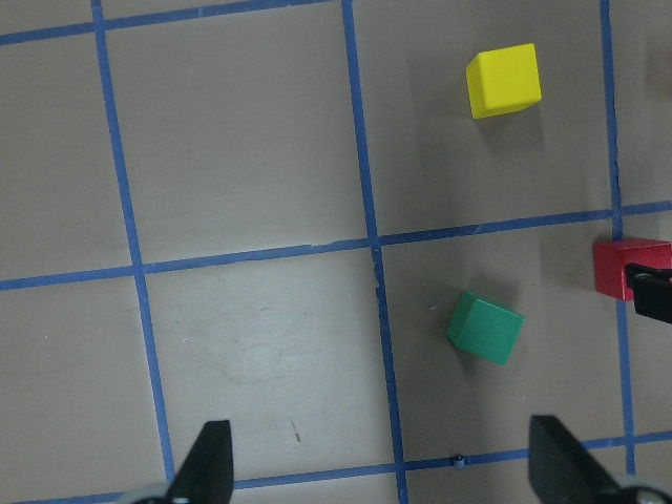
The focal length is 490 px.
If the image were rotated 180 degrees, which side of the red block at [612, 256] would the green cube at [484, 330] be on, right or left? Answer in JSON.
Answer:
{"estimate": "right"}
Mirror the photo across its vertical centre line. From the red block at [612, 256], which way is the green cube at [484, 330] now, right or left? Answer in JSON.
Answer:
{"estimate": "right"}
